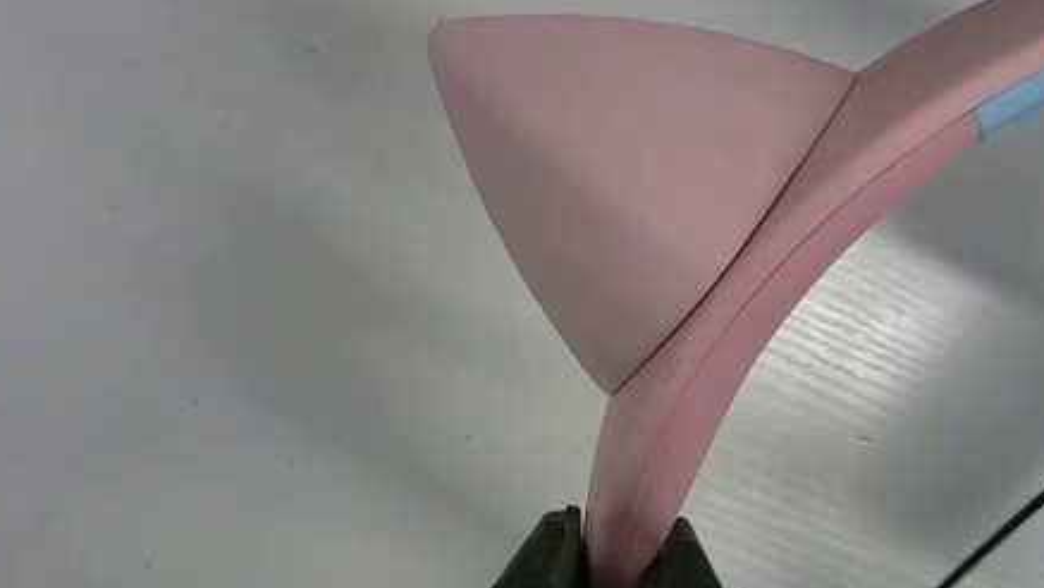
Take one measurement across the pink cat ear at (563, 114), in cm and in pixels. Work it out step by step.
True size ≈ 4.5 cm
Endpoints: (440, 27), (742, 242)
Size in pixels = √((742 − 440)² + (242 − 27)²) = 371 px
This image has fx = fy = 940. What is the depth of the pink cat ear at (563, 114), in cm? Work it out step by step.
Distance from the camera = focal length × true size / size in pixels = 940 × 4.5 / 371 = 11.4 cm
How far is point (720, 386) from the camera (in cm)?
11.1
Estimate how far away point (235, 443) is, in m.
0.250
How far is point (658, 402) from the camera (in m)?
0.111
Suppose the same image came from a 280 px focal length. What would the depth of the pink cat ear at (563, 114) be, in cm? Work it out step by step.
Distance from the camera = focal length × true size / size in pixels = 280 × 4.5 / 371 = 3.4 cm
